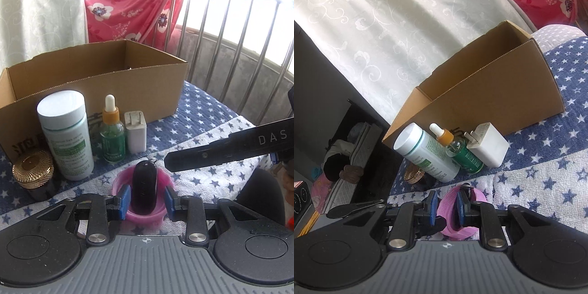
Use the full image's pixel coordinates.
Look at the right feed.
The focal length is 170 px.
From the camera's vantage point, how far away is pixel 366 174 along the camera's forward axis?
2.014 meters

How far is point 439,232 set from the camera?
0.731 ft

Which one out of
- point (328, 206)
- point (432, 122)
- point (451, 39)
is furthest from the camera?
point (328, 206)

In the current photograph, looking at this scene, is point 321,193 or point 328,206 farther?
point 321,193

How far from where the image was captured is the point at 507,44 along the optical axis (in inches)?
12.09

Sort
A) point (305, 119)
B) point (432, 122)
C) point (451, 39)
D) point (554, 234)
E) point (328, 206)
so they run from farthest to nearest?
point (305, 119) → point (328, 206) → point (451, 39) → point (432, 122) → point (554, 234)

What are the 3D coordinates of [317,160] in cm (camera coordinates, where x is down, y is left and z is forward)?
(30.7, 307.0, 338.2)

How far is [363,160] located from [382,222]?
2.123 m

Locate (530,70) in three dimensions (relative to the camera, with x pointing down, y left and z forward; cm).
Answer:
(-8.9, -10.1, 15.9)

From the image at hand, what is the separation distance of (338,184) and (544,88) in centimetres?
199.8

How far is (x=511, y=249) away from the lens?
0.050 metres

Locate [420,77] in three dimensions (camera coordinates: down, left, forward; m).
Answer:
(-0.308, 0.095, 0.703)

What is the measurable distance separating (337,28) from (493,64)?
2.157ft

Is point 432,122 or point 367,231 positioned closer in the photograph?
point 367,231

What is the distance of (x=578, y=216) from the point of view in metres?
0.106

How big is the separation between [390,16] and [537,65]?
0.932 meters

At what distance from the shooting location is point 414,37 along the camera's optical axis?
0.807 meters

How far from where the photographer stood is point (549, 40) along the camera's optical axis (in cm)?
30.6

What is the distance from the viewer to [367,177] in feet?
6.593

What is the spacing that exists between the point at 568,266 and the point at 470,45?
1.339 feet

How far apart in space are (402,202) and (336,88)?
245.6 centimetres

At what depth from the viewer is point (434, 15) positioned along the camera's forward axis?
0.745 m

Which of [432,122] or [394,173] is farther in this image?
[394,173]
